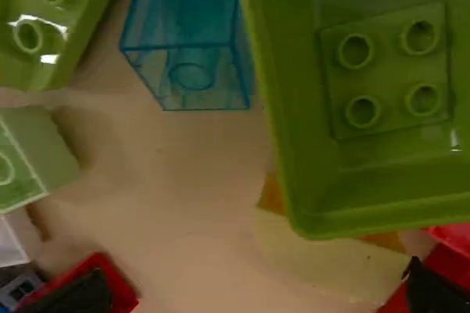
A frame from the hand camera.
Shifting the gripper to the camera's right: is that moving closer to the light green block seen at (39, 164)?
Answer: no
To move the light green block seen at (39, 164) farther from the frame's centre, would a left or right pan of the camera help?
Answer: right
